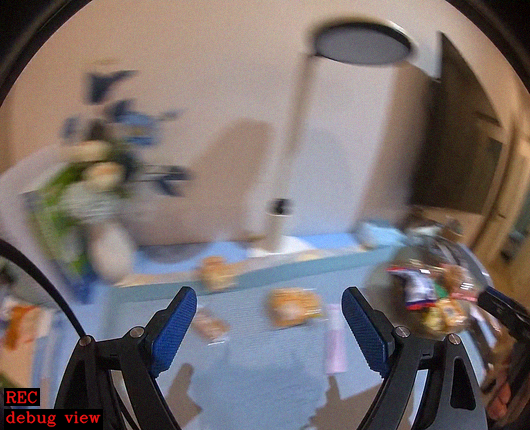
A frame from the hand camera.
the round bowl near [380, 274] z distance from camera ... 44.6 cm
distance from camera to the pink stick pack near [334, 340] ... 30.9 cm
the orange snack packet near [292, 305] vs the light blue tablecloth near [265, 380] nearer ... the light blue tablecloth
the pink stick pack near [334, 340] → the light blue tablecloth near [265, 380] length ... 13.9 cm
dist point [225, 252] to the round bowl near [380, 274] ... 38.8 cm
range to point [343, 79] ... 32.0 cm
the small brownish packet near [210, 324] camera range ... 30.5 cm
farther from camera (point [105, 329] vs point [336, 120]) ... point [336, 120]
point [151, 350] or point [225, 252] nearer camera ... point [151, 350]
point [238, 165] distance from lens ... 39.9 cm
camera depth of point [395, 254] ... 40.7 cm
